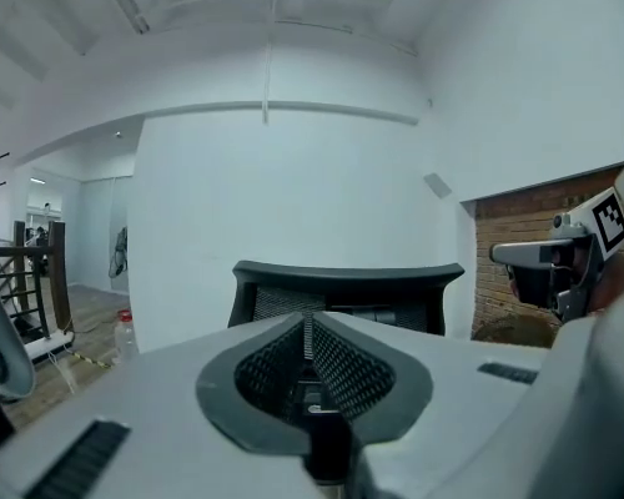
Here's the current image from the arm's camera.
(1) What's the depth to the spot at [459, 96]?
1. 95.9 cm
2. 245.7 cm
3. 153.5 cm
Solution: 1
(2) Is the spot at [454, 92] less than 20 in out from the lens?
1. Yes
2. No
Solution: 2
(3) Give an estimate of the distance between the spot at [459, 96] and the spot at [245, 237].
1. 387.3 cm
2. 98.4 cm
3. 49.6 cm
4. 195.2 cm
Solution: 4
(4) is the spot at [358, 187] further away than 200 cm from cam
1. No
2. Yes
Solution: 1
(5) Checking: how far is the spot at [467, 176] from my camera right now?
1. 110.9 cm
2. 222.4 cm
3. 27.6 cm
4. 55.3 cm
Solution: 1
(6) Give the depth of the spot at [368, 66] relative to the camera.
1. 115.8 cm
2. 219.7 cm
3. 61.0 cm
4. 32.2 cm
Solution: 1
